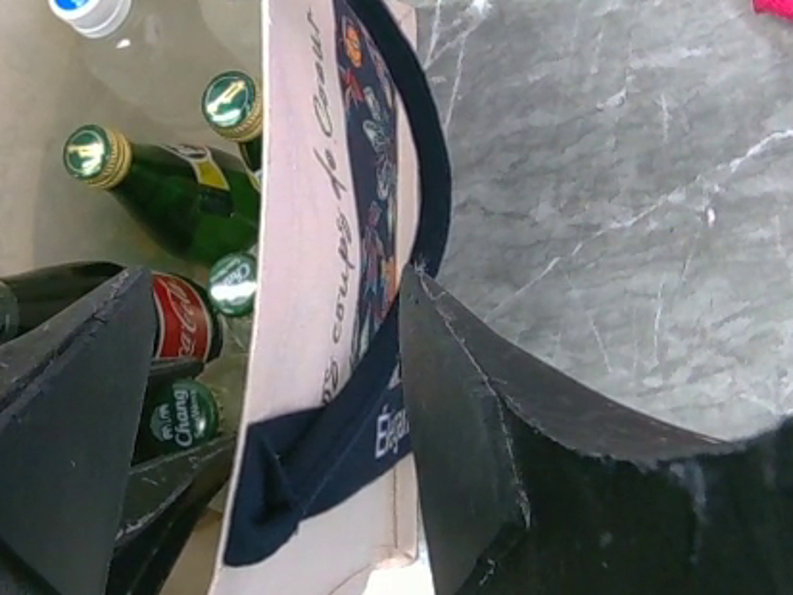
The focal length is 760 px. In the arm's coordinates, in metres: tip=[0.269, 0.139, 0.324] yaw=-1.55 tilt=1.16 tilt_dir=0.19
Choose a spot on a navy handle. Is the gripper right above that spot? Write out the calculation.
Navy handle: pixel (312, 457)
Going straight down, the gripper lands at: (497, 356)
Gap right in the image ~ -0.024 m
Gap up in the image ~ -0.039 m
Image right, in the arm's axes = (cos(yaw), sin(yaw)) = (cos(-1.55), sin(-1.55)) = (0.021, -1.000)
Image up, in the arm's axes = (-sin(yaw), cos(yaw)) = (1.000, 0.021)
Move = gap right * image right + gap up * image up = -0.024 * (0.021, -1.000) + (-0.039) * (1.000, 0.021) = (-0.040, 0.023) m
Target = tip + move = (0.269, 0.139) + (-0.040, 0.023) = (0.229, 0.162) m
Length of the move = sqrt((-0.040)**2 + 0.023**2) = 0.046 m
Lined up (within 0.02 m)? 0.046 >= 0.02, so no
